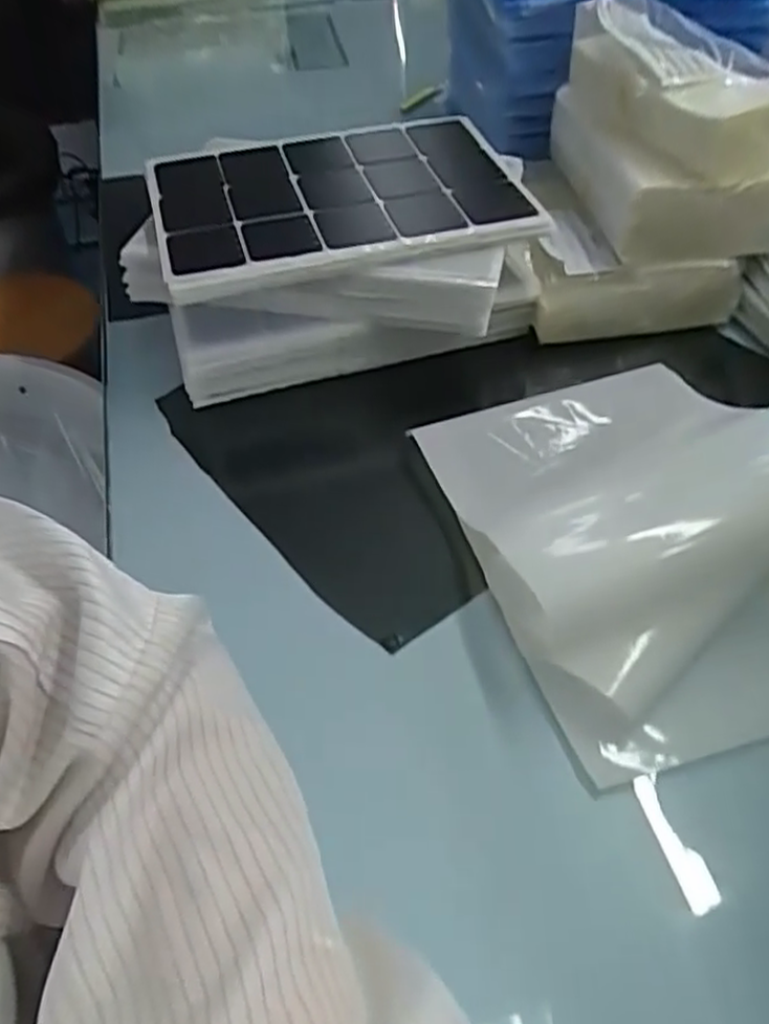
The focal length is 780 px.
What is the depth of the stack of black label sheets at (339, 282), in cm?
61.8
